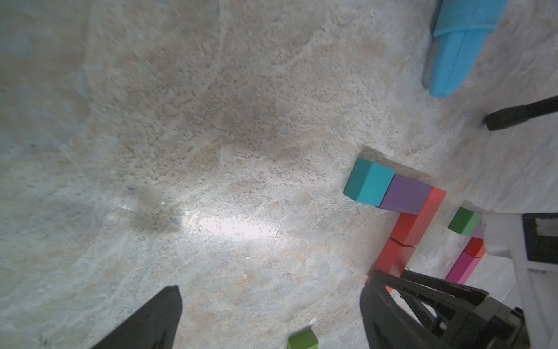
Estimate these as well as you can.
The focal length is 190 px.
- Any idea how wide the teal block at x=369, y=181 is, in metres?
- 0.032m.
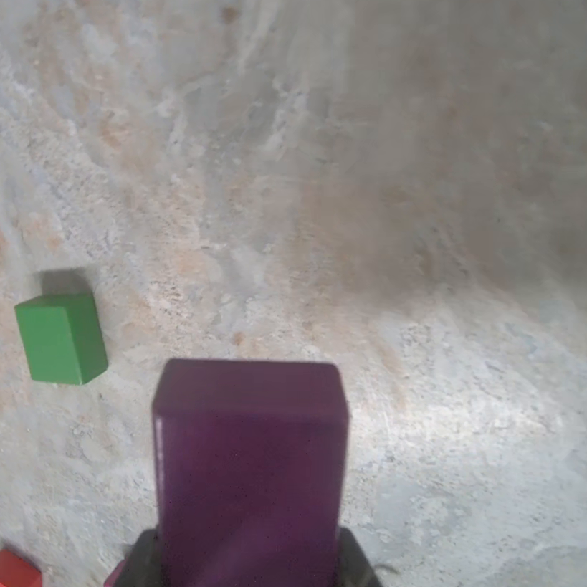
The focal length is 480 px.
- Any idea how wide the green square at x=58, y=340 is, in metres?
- 0.034m.
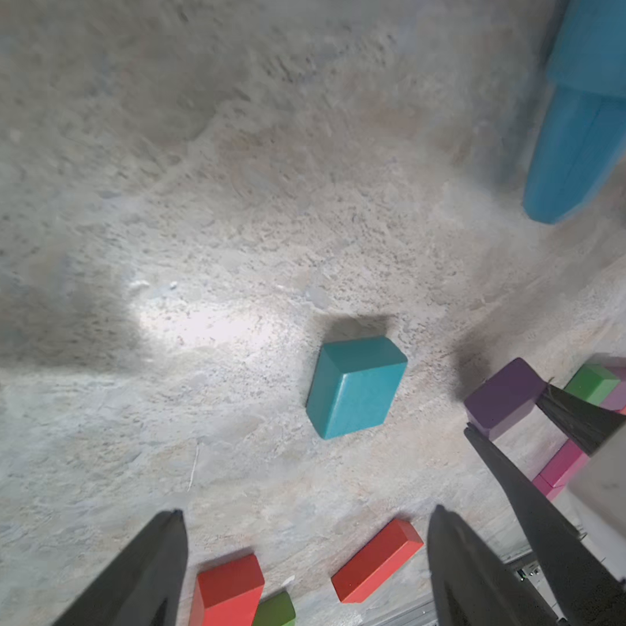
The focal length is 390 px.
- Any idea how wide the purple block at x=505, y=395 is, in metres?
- 0.023m.
